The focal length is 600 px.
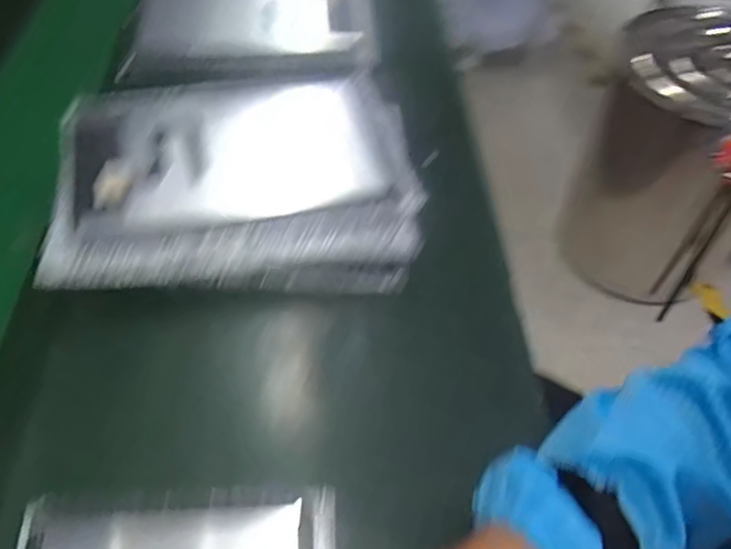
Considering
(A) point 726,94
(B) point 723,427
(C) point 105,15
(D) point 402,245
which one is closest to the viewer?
(B) point 723,427

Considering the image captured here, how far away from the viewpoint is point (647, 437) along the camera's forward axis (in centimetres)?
34.2

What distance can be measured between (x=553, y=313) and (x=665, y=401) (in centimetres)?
102.5

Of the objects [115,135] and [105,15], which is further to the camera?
[105,15]

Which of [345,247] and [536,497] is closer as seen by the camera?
[536,497]

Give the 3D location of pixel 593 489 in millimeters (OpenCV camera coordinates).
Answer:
(120, 113, 319)

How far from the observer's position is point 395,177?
484 mm

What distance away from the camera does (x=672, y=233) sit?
4.838 ft

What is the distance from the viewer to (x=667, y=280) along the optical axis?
1579 millimetres

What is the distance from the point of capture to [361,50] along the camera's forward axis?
2.210 feet

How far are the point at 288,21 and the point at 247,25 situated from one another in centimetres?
6.3

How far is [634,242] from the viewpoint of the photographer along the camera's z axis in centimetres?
154.2

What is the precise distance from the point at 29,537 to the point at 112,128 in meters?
0.311

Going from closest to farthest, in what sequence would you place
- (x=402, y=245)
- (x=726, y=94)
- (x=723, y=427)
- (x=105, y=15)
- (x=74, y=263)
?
(x=723, y=427) → (x=74, y=263) → (x=402, y=245) → (x=726, y=94) → (x=105, y=15)

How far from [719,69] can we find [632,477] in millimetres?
1154

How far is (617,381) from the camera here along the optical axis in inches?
51.70

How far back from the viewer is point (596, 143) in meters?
1.417

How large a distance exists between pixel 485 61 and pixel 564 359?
3.529 ft

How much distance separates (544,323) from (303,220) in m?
1.009

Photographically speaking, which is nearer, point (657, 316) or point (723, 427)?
point (723, 427)

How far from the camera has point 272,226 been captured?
17.66 inches

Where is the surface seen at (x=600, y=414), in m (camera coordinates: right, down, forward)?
(0.140, 0.084, 0.360)

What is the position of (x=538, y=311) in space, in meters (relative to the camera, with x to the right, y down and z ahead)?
(0.389, 0.083, 1.356)
